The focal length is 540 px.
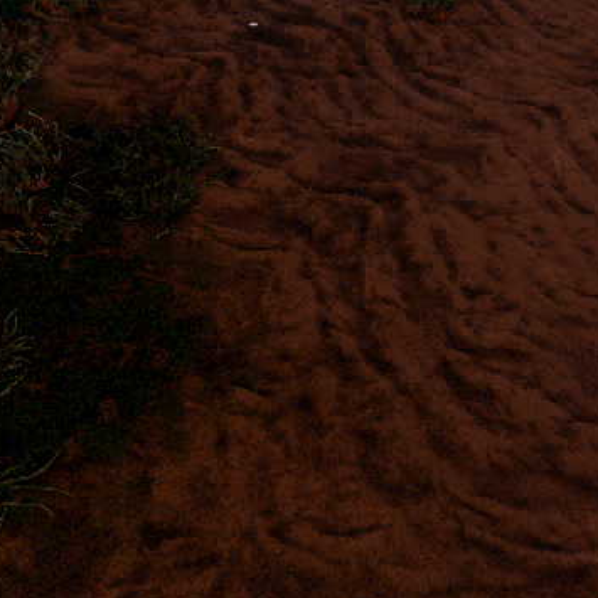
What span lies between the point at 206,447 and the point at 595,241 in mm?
1897

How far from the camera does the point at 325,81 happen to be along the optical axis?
2996 millimetres

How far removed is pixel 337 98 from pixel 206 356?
1.78 meters

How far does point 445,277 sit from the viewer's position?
7.07 feet

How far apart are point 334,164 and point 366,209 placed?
36cm

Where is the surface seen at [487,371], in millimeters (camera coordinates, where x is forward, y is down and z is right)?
(1913, 248, 668)

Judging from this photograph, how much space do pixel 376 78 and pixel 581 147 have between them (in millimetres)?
1217

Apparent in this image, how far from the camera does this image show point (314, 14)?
353 cm

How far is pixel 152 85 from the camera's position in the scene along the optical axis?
9.33ft

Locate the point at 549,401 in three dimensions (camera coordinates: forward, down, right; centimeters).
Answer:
(185, 34, 86)

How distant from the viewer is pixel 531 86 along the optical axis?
3.20 m

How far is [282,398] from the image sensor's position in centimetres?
176

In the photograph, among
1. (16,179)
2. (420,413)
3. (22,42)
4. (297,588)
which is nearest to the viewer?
(297,588)

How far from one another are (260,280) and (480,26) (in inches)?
111

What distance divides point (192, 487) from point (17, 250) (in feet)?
3.68

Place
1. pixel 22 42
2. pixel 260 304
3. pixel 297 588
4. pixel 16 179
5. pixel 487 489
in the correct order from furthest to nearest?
pixel 22 42, pixel 16 179, pixel 260 304, pixel 487 489, pixel 297 588

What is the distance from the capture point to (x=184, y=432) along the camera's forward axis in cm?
167

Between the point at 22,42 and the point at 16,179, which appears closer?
the point at 16,179

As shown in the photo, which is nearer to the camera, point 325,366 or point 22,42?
point 325,366

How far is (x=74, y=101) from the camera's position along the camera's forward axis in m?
2.68

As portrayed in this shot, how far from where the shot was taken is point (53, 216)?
2092 mm

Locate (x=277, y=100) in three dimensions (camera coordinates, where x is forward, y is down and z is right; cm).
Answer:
(282, -108, -11)

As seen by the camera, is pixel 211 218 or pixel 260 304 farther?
pixel 211 218
